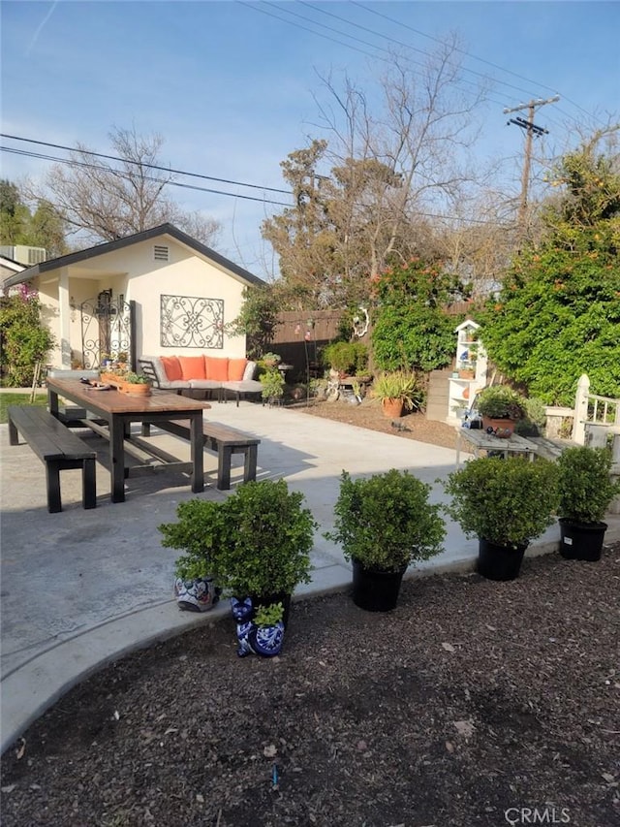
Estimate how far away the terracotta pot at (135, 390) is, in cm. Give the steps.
Endpoints: (119, 388), (150, 391)
Physical size ≈ 30.0 cm
Size in the image = √((150 - 119)² + (391 - 388)²) = 31 px
Focal length ≈ 540 px
Depth = focal length · physical size / size in the image = 540 · 30.0 / 31 = 522.6 cm
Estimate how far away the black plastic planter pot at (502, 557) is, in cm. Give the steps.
Endpoints: (477, 558), (522, 564)
Physical size ≈ 26.6 cm
Size in the image = √((522 - 477)² + (564 - 558)²) = 45 px
Depth = focal length · physical size / size in the image = 540 · 26.6 / 45 = 319.2 cm
